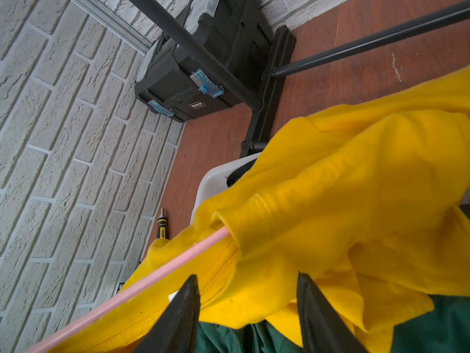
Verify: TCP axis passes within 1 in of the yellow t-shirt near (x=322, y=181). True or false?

False.

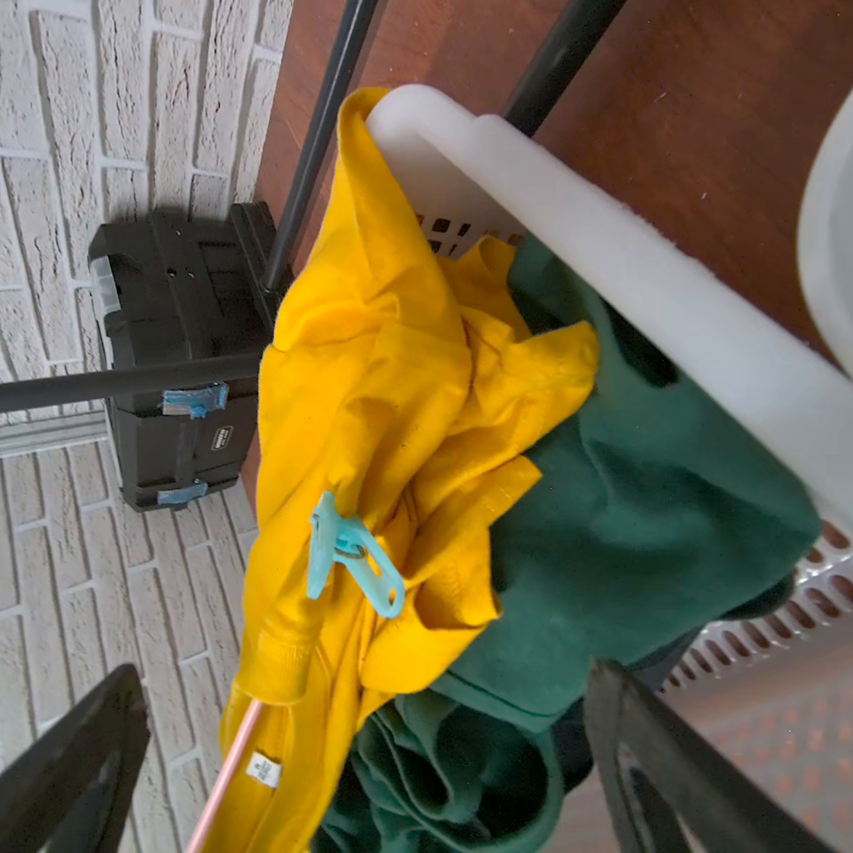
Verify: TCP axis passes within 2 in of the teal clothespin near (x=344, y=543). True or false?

True.

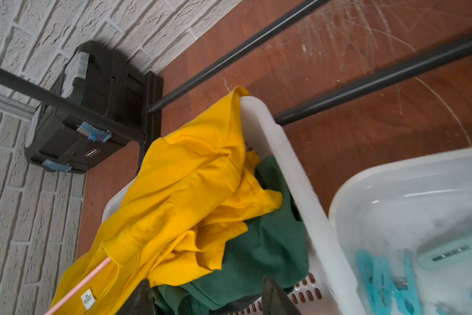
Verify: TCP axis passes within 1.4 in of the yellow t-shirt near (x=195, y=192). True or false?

True.

